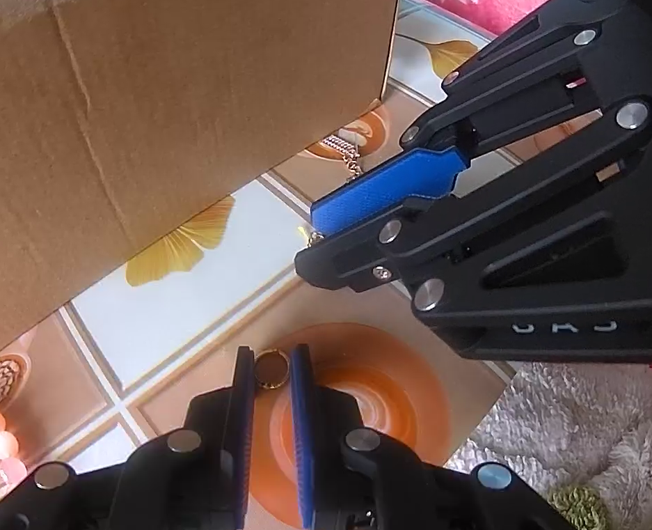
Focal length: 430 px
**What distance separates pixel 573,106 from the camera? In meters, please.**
Pixel 573,106 has a depth from the camera of 0.099m.

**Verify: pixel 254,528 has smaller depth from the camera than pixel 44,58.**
No

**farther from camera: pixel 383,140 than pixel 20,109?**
Yes

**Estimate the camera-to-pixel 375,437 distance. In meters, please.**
Looking through the camera, pixel 375,437 is about 0.081m away.

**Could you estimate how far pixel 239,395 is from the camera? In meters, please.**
Pixel 239,395 sits 0.096m from the camera.

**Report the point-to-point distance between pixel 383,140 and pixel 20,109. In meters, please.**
The actual distance between pixel 383,140 and pixel 20,109 is close to 0.152m.

